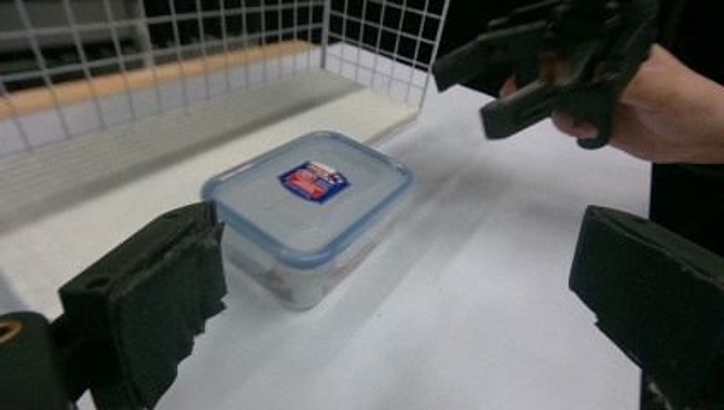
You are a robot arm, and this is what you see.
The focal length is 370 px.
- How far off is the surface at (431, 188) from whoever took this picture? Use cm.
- 34.0 centimetres
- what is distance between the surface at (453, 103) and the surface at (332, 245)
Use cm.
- 38.5 centimetres
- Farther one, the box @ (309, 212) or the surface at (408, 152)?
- The surface at (408, 152)
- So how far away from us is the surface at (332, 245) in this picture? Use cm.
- 19.6 centimetres
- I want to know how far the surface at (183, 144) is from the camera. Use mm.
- 309 millimetres
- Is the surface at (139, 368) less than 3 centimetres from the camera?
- No
